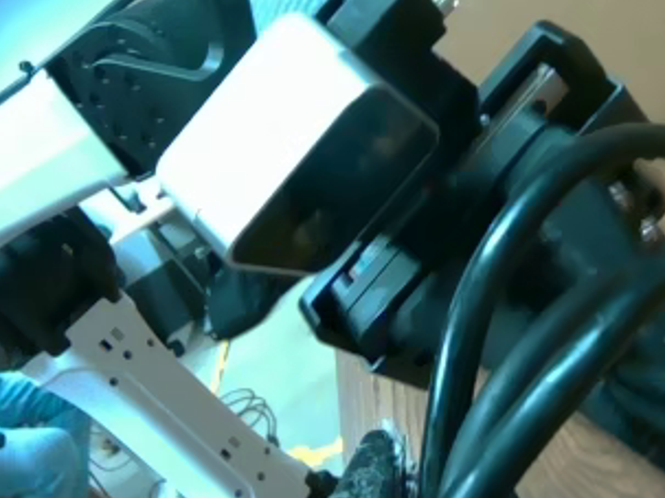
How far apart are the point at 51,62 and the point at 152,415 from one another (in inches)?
10.23

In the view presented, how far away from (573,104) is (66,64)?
0.640 feet

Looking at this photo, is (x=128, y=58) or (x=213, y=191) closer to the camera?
(x=213, y=191)

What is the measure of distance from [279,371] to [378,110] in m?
3.103

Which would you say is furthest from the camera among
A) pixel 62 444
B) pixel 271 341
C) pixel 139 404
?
pixel 271 341

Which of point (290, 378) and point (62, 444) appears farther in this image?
point (290, 378)

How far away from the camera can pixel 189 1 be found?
26.0 centimetres

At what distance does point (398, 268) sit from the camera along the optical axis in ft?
0.582

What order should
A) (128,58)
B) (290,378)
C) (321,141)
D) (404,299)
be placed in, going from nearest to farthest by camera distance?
(321,141) → (404,299) → (128,58) → (290,378)

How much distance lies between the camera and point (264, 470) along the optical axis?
511 millimetres

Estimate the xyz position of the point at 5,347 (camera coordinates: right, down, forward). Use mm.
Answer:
(-183, 55, 443)

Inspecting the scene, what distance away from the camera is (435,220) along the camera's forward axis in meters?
0.174

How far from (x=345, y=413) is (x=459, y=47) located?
52.3 centimetres

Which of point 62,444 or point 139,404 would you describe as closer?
point 139,404

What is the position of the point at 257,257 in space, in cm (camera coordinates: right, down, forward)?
(-1.3, 0.1, 13.6)

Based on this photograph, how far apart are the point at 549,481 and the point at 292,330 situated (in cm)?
287.8

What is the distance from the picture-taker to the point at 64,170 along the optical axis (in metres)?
0.334

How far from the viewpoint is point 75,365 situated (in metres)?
0.461

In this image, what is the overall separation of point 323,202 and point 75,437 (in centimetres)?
187.6

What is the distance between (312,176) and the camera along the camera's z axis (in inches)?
5.17

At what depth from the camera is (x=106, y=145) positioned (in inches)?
11.86

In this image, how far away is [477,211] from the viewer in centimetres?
16.8

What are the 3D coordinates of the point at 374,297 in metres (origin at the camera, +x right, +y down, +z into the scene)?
(0.011, 0.012, 0.179)
